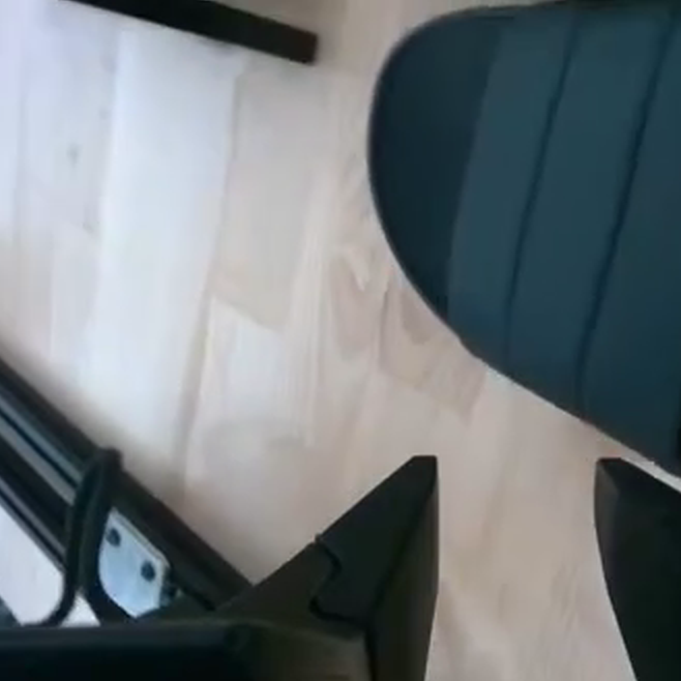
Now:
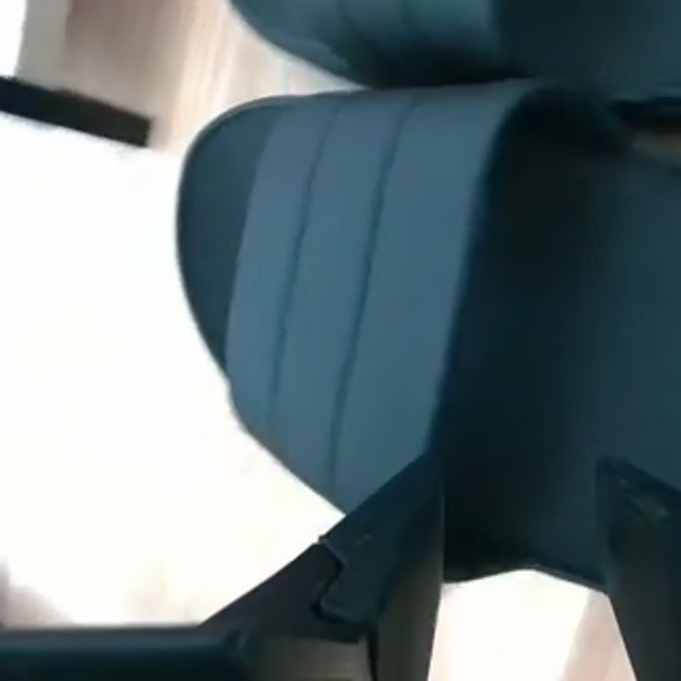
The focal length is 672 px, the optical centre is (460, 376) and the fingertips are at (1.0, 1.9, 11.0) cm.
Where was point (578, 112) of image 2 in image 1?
out of view
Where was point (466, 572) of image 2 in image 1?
out of view
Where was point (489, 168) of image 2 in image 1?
out of view
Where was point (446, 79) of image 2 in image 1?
out of view
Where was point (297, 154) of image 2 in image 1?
[538, 69]
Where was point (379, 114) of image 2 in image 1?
[643, 23]
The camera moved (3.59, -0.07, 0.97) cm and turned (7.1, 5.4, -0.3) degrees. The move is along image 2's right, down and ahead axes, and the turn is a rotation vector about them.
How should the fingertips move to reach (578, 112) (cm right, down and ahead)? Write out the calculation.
Match in image 1: out of view, so can't triangulate
Depth ≈ 11.9 cm
Right of the camera = (x − centre x) × depth ÷ focal length = (578 − 460) × 11.9 ÷ 672 = 2.1 cm
Down from the camera = (y − centre y) × depth ÷ focal length = (112 − 376) × 11.9 ÷ 672 = -4.7 cm
From the fingertips = (right, down, depth) − fingertips = (2.1, -4.7, 11.9) − (1.0, 1.9, 11.0) = (1.1, -6.6, 0.9) cm
Would the fingertips close on that exact spot? no
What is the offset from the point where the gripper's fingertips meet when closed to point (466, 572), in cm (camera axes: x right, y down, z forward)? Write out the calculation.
Match in image 1: out of view, so can't triangulate
Depth ≈ 13.1 cm
Right of the camera = (x − centre x) × depth ÷ focal length = (466 − 460) × 13.1 ÷ 672 = 0.1 cm
Down from the camera = (y − centre y) × depth ÷ focal length = (572 − 376) × 13.1 ÷ 672 = 3.8 cm
From the fingertips = (right, down, depth) − fingertips = (0.1, 3.8, 13.1) − (1.0, 1.9, 11.0) = (-0.9, 1.9, 2.1) cm
Would the fingertips close on that exact spot? no
